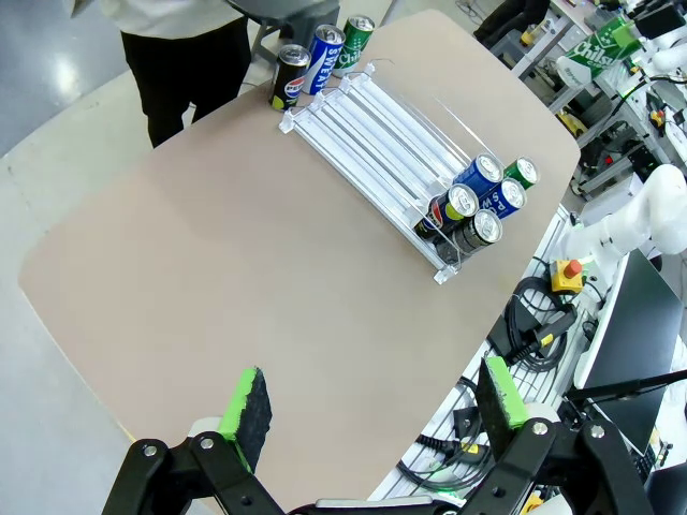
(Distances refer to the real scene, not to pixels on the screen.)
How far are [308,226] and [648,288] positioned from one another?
3.641 feet

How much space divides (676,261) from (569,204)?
1.620 metres

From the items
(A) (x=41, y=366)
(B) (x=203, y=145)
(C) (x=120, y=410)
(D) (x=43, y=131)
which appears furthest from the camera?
(D) (x=43, y=131)

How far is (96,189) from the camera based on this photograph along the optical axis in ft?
4.361

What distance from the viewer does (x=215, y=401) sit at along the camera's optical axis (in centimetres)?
46.7

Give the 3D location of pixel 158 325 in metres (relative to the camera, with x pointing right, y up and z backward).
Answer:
(-0.246, -0.084, -0.474)

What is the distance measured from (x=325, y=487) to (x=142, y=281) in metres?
0.378

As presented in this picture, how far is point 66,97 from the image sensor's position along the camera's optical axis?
1.397m

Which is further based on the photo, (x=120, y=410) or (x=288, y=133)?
(x=288, y=133)

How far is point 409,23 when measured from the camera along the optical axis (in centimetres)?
85.9

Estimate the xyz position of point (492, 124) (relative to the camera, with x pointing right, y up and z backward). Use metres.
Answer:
(0.345, 0.318, -0.817)

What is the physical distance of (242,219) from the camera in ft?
1.824

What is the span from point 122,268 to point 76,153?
1.290 metres

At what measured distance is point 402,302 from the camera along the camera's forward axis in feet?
1.962

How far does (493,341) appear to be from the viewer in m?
0.796

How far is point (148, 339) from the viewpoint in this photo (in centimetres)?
46.3

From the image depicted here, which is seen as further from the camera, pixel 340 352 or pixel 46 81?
pixel 46 81
